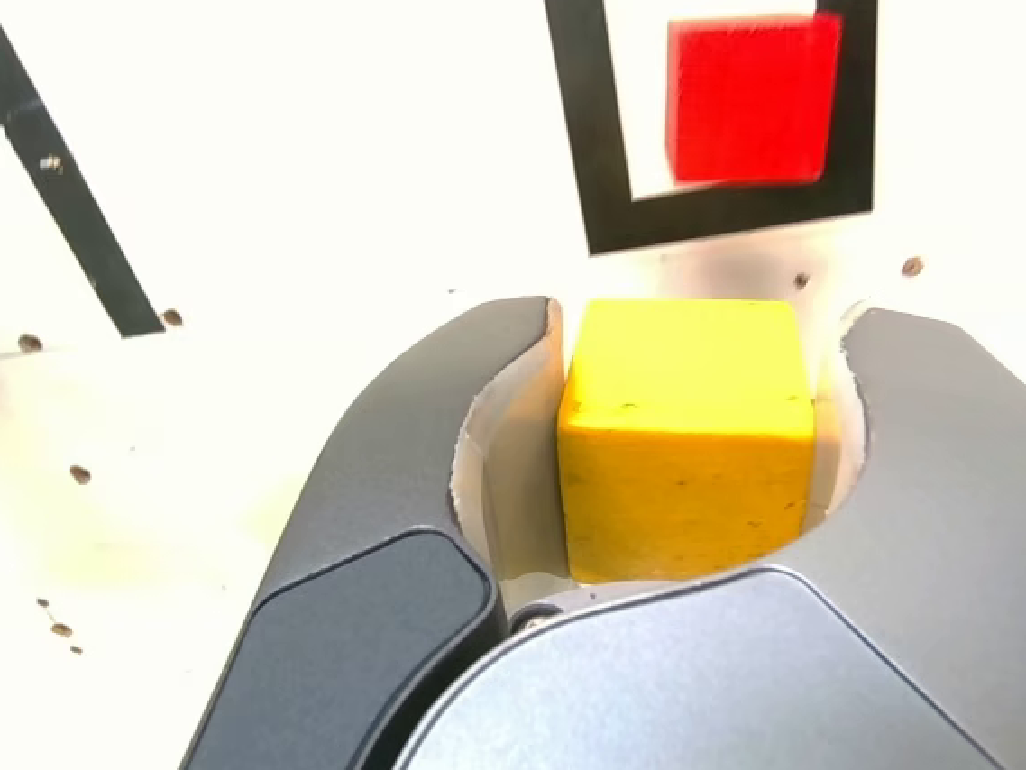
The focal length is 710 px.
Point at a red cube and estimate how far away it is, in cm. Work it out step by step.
Location: (751, 80)
Edge pixels: (750, 183), (755, 19)
Span in the image = sqrt((755 - 750)**2 + (183 - 19)**2) = 164 px
Actual span ~ 4.1 cm
Depth = focal length * actual span / span in the image = 710 * 4.1 / 164 = 17.7 cm
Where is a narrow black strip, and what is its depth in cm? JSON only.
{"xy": [96, 260], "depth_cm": 26.2}
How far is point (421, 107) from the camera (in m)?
0.228
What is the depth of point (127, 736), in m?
0.418
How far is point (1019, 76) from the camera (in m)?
0.214
